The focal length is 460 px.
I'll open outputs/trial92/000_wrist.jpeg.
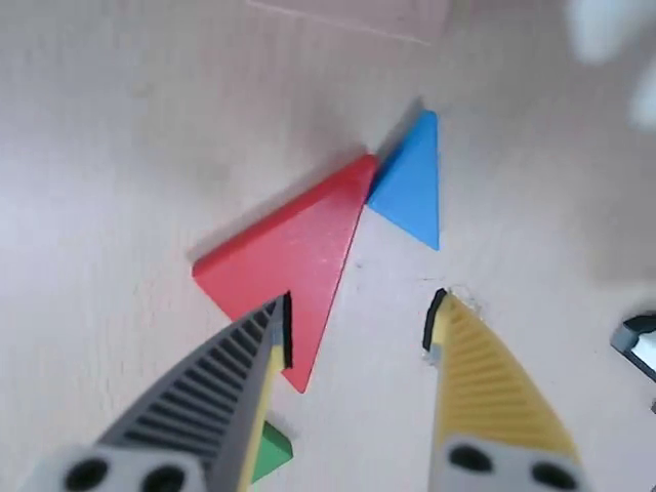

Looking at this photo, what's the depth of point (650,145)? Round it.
0.17 meters.
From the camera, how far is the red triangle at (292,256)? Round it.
0.16 meters.
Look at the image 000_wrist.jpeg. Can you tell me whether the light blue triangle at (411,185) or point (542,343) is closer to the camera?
The light blue triangle at (411,185).
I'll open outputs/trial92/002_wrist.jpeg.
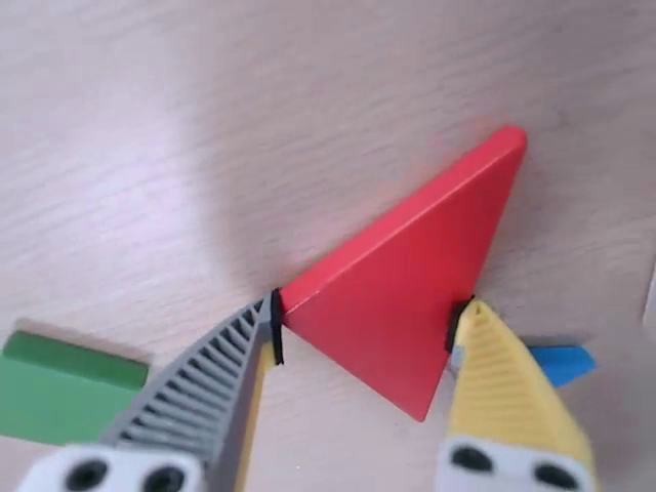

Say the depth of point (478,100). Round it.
0.09 meters.
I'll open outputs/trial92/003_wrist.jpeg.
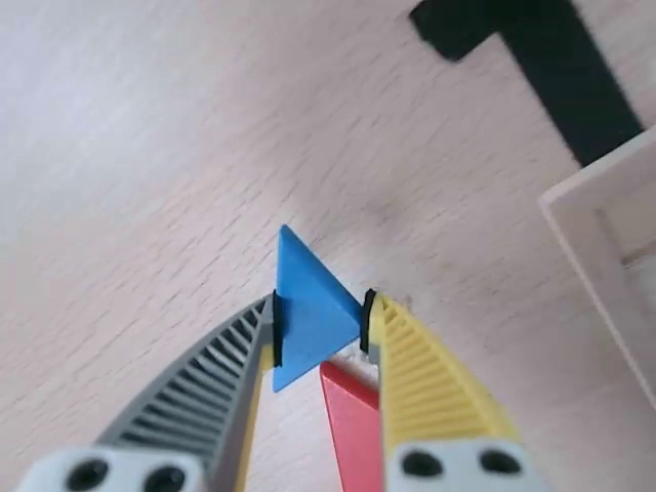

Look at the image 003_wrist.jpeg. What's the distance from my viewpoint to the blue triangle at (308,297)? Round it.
0.12 meters.
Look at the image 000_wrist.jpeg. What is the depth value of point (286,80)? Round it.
0.14 meters.
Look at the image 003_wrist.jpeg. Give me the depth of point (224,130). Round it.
0.14 meters.
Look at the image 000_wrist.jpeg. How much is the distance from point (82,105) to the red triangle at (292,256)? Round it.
0.08 meters.
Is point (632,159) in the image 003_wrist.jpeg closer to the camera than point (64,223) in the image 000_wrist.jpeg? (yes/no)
Yes.
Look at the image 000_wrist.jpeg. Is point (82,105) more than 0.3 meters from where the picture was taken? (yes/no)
No.
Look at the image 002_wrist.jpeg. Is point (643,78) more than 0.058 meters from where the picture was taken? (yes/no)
Yes.
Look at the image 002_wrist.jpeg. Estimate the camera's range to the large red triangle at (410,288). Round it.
0.11 meters.
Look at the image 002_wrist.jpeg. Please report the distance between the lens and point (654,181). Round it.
0.10 meters.
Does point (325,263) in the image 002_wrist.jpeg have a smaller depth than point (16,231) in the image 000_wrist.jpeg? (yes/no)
Yes.
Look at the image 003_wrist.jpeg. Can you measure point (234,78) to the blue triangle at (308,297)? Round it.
0.07 meters.
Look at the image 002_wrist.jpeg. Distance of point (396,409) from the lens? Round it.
0.15 meters.
